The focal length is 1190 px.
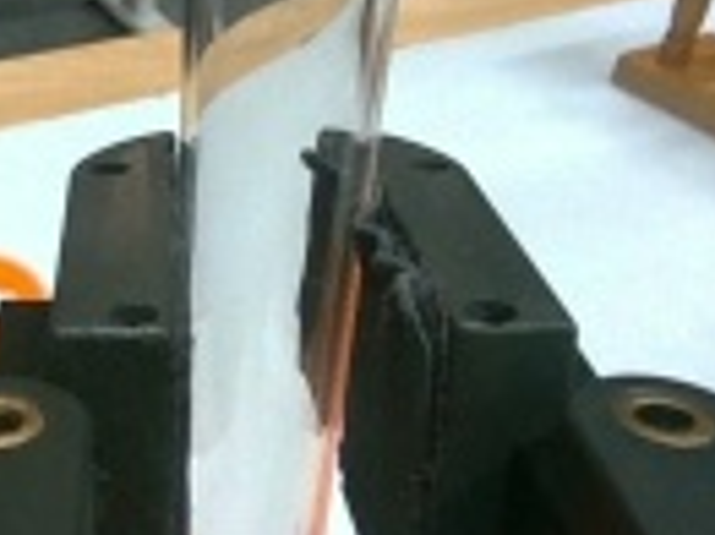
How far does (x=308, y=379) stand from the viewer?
89 mm

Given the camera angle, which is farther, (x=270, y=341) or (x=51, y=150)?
(x=51, y=150)

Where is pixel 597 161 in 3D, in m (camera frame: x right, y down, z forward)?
(0.097, -0.045, 0.517)

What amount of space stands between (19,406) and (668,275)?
0.402 meters

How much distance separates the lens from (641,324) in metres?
0.423

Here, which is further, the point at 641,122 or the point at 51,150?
the point at 641,122

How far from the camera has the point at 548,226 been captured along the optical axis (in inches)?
18.40

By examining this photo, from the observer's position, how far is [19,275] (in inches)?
12.26

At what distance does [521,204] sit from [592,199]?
3.0 cm

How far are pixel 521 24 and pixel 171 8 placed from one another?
161.3 centimetres

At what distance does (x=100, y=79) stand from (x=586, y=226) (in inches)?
9.35

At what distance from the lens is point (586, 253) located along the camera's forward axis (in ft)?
1.490

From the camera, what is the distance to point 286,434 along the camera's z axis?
0.090m

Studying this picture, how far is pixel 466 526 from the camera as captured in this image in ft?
0.272

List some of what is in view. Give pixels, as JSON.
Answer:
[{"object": "tube", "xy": [275, 226]}]

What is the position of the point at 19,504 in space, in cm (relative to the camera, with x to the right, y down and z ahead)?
(-1.8, 1.3, 6.3)

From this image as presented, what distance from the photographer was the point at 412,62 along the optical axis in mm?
572
